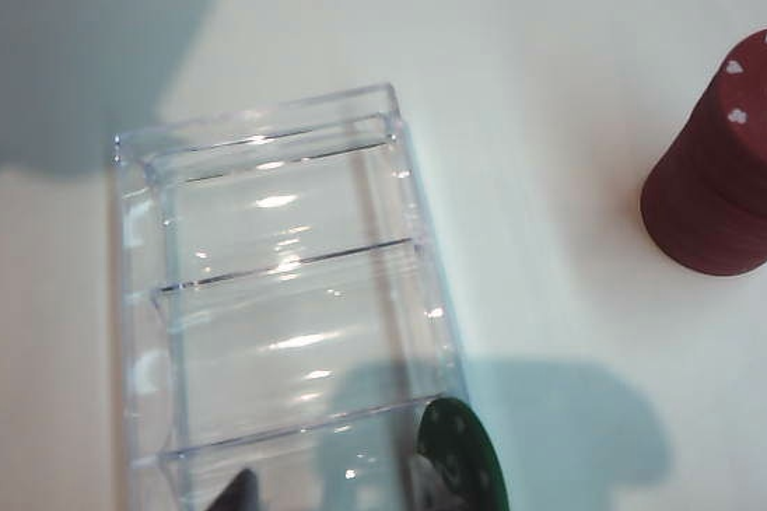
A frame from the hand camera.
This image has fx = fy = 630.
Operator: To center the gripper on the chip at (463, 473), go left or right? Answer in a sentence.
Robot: Measured against the claw, the chip at (463, 473) lies right.
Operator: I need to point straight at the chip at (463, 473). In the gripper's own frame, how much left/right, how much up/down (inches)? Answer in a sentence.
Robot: The sideways and vertical offset from the gripper's axis to the chip at (463, 473) is 0.9in to the right and 1.2in down.
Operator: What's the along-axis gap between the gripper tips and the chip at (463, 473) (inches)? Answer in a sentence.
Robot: To be level with the chip at (463, 473), the gripper must still advance 0.9in.
